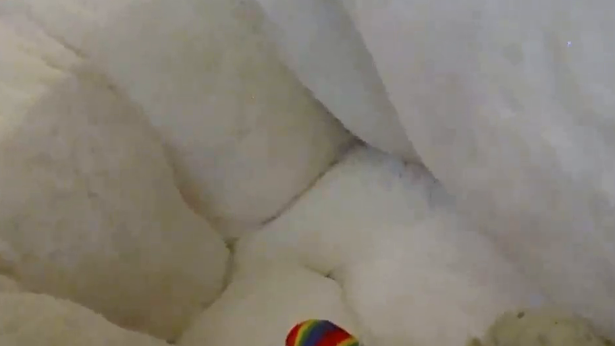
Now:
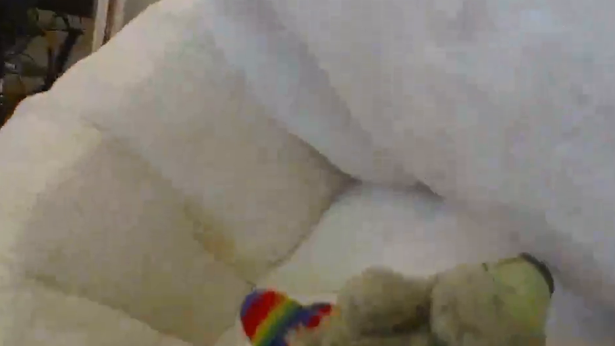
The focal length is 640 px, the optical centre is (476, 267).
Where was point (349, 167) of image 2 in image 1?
[361, 132]
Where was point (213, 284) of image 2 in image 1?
[193, 255]
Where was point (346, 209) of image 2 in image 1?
[351, 175]
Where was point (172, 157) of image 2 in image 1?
[161, 96]
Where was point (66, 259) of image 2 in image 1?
[29, 233]
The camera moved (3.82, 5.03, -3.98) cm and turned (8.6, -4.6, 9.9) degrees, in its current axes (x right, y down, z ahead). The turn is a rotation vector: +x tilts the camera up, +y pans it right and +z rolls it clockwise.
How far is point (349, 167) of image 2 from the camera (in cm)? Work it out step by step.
In image 1: (361, 132)
Lens distortion: small
Without the rotation = (361, 132) rotated by (-8.6, 4.6, -9.9) degrees = (402, 247)
Disparity in y = 247 - 167 = 80 px
Pixels from centre = 247 - 267 = -20 px
Depth = (focal length · move down - pixels from centre · move ahead) / disparity = (640 · 5.03 - (-20) · (-3.98)) / 80 = (3219.2 - 79.6) / 80 = 3139.6 / 80 = 39.2 cm
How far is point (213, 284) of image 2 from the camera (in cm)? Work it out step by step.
In image 1: (193, 255)
Lens distortion: small
Without the rotation = (193, 255) rotated by (-8.6, 4.6, -9.9) degrees = (259, 394)
Disparity in y = 394 - 284 = 110 px
Pixels from centre = 394 - 267 = 127 px
Depth = (focal length · move down - pixels from centre · move ahead) / disparity = (640 · 5.03 - 127 · (-3.98)) / 110 = (3219.2 - (-505.46)) / 110 = 3724.66 / 110 = 33.9 cm
